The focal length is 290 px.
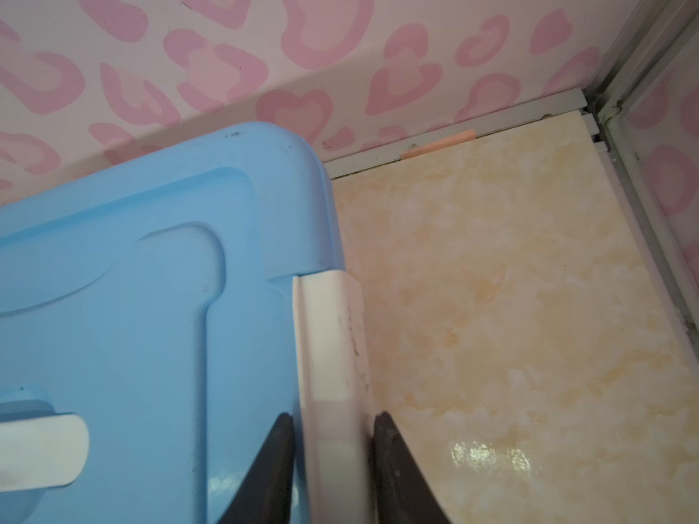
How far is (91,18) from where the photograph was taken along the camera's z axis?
0.18 metres

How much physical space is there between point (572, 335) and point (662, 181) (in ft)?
0.57

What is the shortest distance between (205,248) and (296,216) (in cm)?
4.3

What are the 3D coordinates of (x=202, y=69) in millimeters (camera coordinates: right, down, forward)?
(-117, -143, 225)

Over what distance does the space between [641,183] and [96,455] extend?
1.480 ft

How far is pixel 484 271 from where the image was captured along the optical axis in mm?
266

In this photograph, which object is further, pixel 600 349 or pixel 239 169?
pixel 600 349

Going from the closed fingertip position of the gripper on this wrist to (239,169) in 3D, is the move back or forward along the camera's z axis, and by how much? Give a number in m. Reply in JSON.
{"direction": "forward", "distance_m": 0.028}

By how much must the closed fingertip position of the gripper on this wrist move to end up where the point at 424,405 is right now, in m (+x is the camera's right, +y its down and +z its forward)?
(0.069, 0.062, 0.156)

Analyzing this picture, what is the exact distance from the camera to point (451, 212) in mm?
284

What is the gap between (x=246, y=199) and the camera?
12.4cm

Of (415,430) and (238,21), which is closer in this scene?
(238,21)

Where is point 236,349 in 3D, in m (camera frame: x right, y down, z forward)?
(-0.043, 0.031, 0.107)

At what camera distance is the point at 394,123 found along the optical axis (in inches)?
12.27

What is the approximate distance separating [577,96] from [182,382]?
39.7cm

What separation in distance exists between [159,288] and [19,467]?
93 millimetres

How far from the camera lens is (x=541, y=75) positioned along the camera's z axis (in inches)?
11.24

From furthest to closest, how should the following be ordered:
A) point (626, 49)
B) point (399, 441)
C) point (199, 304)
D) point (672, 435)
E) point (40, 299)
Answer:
point (626, 49), point (672, 435), point (40, 299), point (199, 304), point (399, 441)

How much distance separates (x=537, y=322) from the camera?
0.816 ft

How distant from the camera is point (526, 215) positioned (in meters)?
0.27

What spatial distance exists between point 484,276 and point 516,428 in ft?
0.37

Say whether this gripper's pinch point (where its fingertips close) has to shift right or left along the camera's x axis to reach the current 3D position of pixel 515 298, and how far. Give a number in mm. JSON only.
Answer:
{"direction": "right", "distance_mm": 146}

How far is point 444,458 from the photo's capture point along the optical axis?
0.24 metres

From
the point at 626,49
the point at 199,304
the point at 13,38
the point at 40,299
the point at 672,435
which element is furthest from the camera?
the point at 626,49

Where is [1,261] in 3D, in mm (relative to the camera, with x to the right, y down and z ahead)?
(-194, 0, 150)

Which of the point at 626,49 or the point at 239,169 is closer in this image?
the point at 239,169

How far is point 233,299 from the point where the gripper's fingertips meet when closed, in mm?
57
